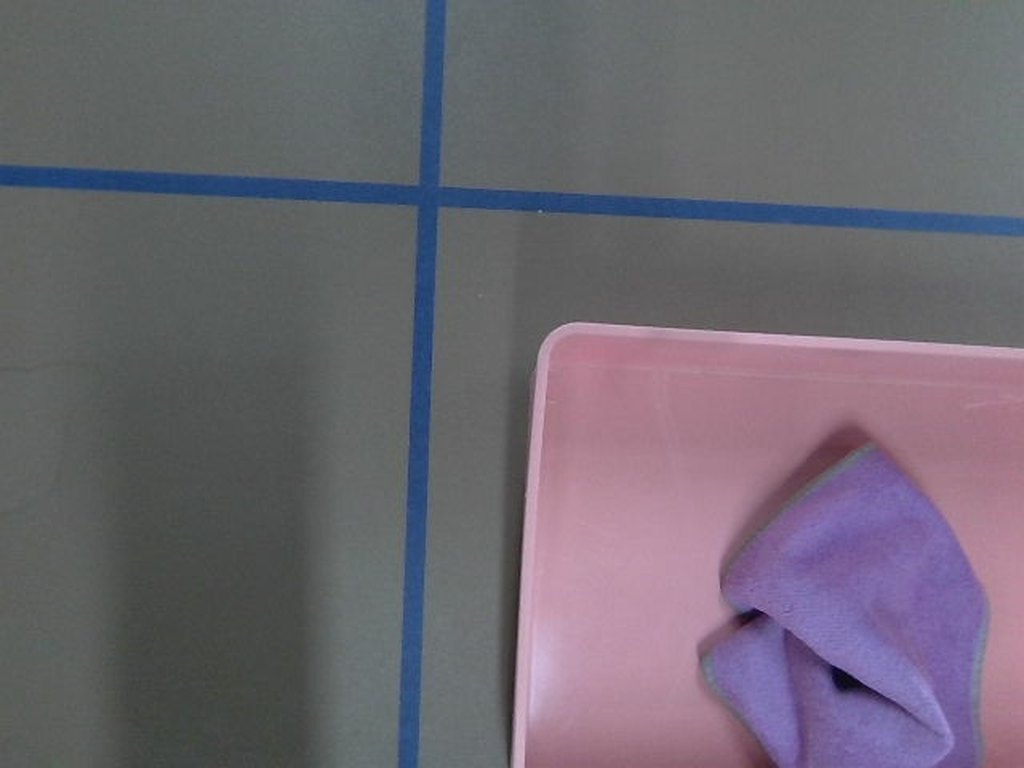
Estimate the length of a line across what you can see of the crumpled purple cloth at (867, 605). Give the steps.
Real size ≈ 13.0 cm
Endpoints: (732, 605), (988, 605)
Size in pixels = 988 − 732 = 256 px
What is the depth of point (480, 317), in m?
0.373
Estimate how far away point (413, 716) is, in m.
0.369
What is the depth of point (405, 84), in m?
0.370
